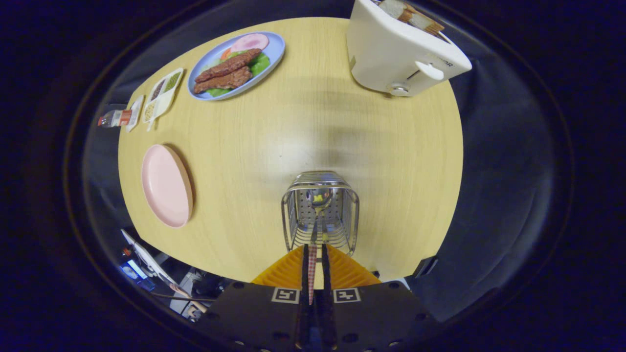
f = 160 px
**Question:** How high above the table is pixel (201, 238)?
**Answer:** 0.0 cm

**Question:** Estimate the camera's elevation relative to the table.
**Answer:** 24.6 cm

